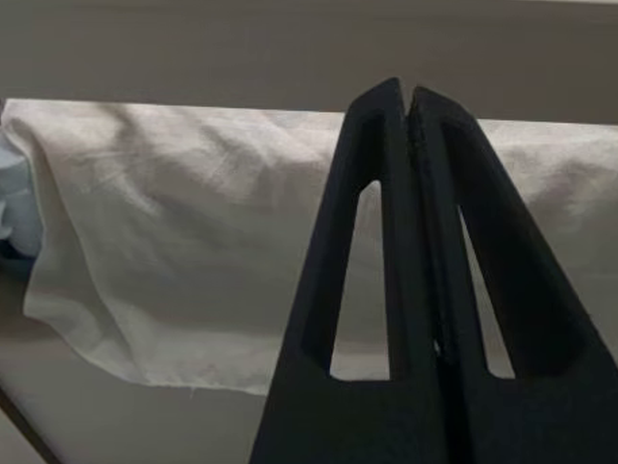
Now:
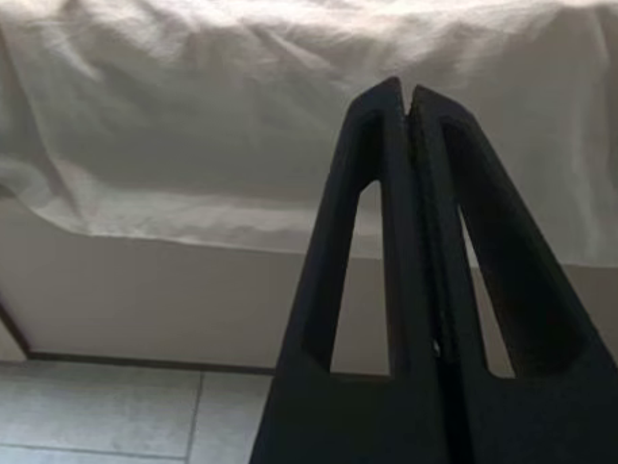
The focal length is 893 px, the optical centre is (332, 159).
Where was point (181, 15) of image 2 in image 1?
[254, 146]
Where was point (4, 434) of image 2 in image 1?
out of view
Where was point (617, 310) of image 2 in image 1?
out of view
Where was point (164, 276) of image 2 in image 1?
[223, 415]
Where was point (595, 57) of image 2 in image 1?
out of view
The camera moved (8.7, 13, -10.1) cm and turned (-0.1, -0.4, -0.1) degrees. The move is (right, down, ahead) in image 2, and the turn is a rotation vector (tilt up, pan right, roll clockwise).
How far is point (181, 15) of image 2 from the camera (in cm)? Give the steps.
In image 1: (254, 146)
Lens distortion: small
Corrected for the turn = (254, 146) rotated by (0.1, 0.4, 0.1) degrees = (260, 144)
Shift in y = 144 - 15 = 129 px
Pixels from centre = 144 - 159 = -15 px
Depth = (focal length * move down - pixels from centre * move ahead) / shift = (893 * 13 - (-15) * (-10.1)) / 129 = (11609 - 151.5) / 129 = 11457.5 / 129 = 88.8 cm
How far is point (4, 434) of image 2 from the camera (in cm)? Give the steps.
In image 1: out of view, so can't triangulate
Depth ~ 121.8 cm
